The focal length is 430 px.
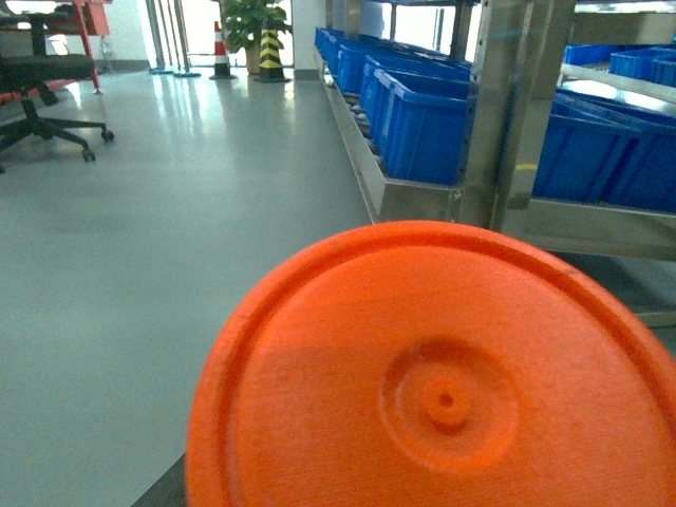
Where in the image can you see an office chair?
[42, 89]

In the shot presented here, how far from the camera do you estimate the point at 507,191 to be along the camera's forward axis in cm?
68.9

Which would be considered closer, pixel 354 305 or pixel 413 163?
pixel 354 305

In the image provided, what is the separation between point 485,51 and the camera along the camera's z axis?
62.5cm

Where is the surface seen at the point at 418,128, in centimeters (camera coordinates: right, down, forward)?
(13.5, -25.0, 77.9)

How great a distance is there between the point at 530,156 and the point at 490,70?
0.145m

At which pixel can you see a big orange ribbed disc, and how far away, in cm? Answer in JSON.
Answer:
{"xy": [438, 381], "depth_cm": 7.8}

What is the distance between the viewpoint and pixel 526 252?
0.281ft

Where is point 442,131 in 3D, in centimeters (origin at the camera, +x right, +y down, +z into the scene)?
(17.8, -24.4, 78.0)

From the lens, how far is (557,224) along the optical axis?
852 millimetres

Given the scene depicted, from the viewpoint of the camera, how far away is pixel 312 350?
0.268ft

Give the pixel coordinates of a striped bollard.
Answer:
(271, 54)

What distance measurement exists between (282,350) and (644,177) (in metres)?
1.052

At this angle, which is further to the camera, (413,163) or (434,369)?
(413,163)

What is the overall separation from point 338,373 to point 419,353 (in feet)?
0.052

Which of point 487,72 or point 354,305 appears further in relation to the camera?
point 487,72

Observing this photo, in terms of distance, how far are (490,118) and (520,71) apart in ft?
0.257

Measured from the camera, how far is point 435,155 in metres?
0.805

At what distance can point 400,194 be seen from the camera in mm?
788

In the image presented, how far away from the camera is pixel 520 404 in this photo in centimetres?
7.6
